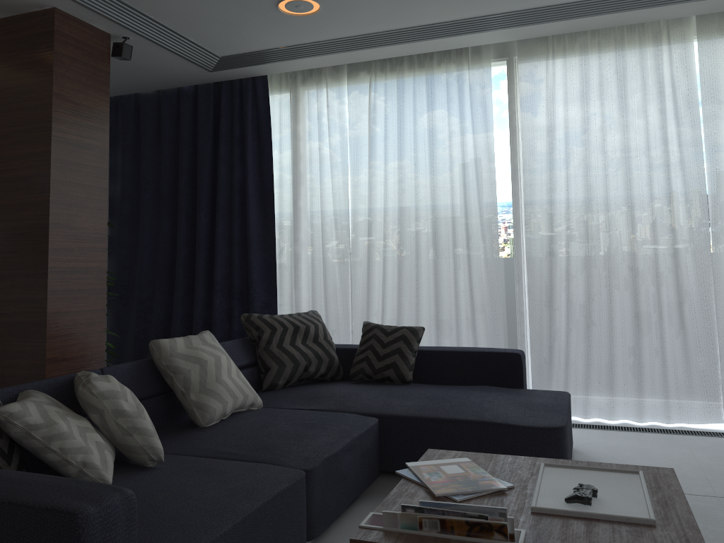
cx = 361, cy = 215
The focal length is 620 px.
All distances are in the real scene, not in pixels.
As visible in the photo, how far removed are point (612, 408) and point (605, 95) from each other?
6.64 feet

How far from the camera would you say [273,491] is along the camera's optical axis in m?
1.97

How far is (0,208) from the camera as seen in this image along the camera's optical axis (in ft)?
12.0

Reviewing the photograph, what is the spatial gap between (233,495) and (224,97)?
12.2 feet

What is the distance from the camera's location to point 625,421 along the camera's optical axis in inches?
157

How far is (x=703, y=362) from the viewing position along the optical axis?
12.6 feet

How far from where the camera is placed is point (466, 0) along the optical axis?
3.65 metres

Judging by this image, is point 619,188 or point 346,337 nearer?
point 619,188

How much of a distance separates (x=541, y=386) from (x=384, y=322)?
3.83 ft

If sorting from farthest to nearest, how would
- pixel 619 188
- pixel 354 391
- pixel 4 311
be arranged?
pixel 619 188
pixel 4 311
pixel 354 391

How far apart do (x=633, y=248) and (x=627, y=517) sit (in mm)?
2667

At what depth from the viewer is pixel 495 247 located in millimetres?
4345

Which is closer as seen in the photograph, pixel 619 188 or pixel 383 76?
pixel 619 188

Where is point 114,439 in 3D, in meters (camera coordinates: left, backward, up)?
(0.85, -2.14, -0.77)

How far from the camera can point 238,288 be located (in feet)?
16.2

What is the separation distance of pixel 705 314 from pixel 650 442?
897mm

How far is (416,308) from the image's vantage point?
4496 mm

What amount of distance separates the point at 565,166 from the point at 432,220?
0.98 metres

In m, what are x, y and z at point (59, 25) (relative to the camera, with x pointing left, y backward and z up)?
(1.77, -3.66, 1.11)

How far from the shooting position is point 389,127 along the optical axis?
4.70 m

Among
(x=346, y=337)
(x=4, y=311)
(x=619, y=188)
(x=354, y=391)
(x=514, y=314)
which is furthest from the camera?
(x=346, y=337)

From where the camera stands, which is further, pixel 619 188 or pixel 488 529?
pixel 619 188

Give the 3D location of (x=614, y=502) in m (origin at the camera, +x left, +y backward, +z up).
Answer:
(-0.69, -1.70, -0.78)
